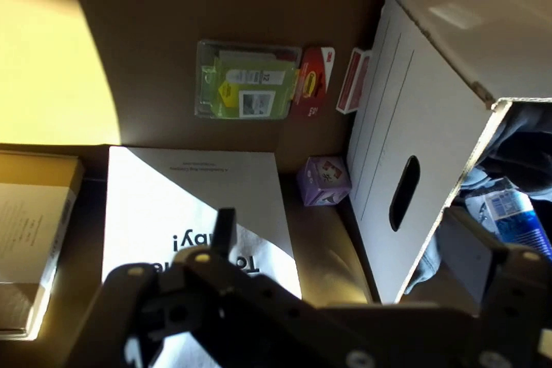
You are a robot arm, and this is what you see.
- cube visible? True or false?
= True.
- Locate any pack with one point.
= (249, 85)
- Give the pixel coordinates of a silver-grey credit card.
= No silver-grey credit card visible.
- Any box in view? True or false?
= True.
